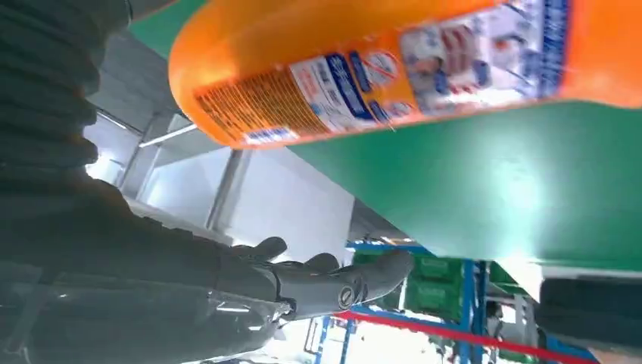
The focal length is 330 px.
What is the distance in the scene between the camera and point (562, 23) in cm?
10.5

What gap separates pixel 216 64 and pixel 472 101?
11.9cm

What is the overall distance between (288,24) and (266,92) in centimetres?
3.4

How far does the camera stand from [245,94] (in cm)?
16.2

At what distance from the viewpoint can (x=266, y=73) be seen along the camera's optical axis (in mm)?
150

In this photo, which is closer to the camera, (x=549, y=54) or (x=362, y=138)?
(x=549, y=54)

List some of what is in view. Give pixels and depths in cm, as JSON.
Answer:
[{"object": "bottle", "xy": [394, 68], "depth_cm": 13.2}]

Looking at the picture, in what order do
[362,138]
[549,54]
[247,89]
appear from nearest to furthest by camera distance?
[549,54] → [247,89] → [362,138]

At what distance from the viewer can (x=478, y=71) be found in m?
0.12

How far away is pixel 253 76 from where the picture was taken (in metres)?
0.15

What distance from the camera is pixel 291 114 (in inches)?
6.53

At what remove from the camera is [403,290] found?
8.733 ft

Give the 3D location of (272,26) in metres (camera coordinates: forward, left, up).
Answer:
(0.139, 0.021, 0.067)

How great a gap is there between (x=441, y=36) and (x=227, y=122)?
0.12 meters

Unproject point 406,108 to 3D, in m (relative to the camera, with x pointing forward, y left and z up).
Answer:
(0.149, -0.039, 0.035)

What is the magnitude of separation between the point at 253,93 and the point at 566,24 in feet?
0.41

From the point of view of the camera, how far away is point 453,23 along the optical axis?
0.11 meters
